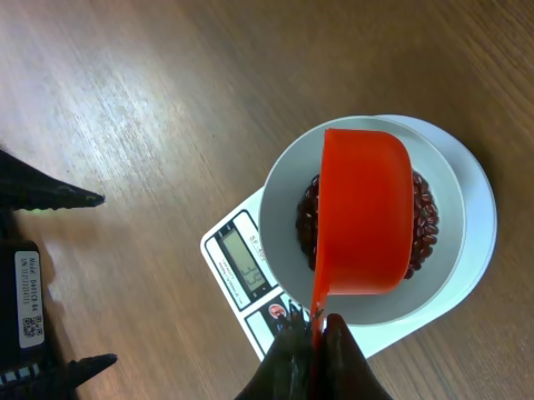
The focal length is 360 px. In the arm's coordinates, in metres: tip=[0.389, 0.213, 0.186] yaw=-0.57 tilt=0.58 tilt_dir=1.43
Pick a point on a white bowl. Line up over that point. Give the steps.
White bowl: pixel (364, 310)
Where the gripper would land: (389, 266)
Offset right in the picture ≈ -0.009 m
Offset up in the picture ≈ -0.020 m
Picture right, in the arm's axes = (cos(yaw), sin(yaw)) = (cos(-0.57), sin(-0.57)) = (0.842, -0.540)
Picture up, in the arm's axes = (-sin(yaw), cos(yaw)) = (0.540, 0.842)
Move = offset right × picture right + offset up × picture up = -0.009 × (0.842, -0.540) + (-0.020) × (0.540, 0.842) = (-0.018, -0.012) m
New position = tip + move = (0.389, 0.213) + (-0.018, -0.012) = (0.371, 0.201) m
Length of the move = √((-0.018)² + (-0.012)²) = 0.022 m
Lined up already (within 0.02 m)? 0.022 ≥ 0.02, so no
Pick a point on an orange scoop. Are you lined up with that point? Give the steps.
Orange scoop: pixel (364, 242)
Where the gripper would land: (389, 266)
Offset right in the picture ≈ 0.011 m (as if seen from straight overhead; perspective puts the point's pixel left of the landing spot)
Offset up in the picture ≈ 0.024 m
Picture right, in the arm's axes = (cos(yaw), sin(yaw)) = (cos(-0.57), sin(-0.57)) = (0.842, -0.540)
Picture up, in the arm's axes = (-sin(yaw), cos(yaw)) = (0.540, 0.842)
Move = offset right × picture right + offset up × picture up = 0.011 × (0.842, -0.540) + 0.024 × (0.540, 0.842) = (0.022, 0.014) m
New position = tip + move = (0.389, 0.213) + (0.022, 0.014) = (0.411, 0.227) m
Length of the move = √(0.022² + 0.014²) = 0.026 m
Lined up (within 0.02 m)? 0.026 ≥ 0.02, so no
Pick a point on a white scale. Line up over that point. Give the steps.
White scale: pixel (230, 246)
Where the gripper would land: (389, 266)
Offset right in the picture ≈ -0.130 m
Offset up in the picture ≈ 0.016 m
Picture right, in the arm's axes = (cos(yaw), sin(yaw)) = (cos(-0.57), sin(-0.57)) = (0.842, -0.540)
Picture up, in the arm's axes = (-sin(yaw), cos(yaw)) = (0.540, 0.842)
Move = offset right × picture right + offset up × picture up = -0.130 × (0.842, -0.540) + 0.016 × (0.540, 0.842) = (-0.101, 0.084) m
New position = tip + move = (0.389, 0.213) + (-0.101, 0.084) = (0.288, 0.297) m
Length of the move = √((-0.101)² + 0.084²) = 0.131 m
Lined up already (within 0.02 m)? 0.131 ≥ 0.02, so no
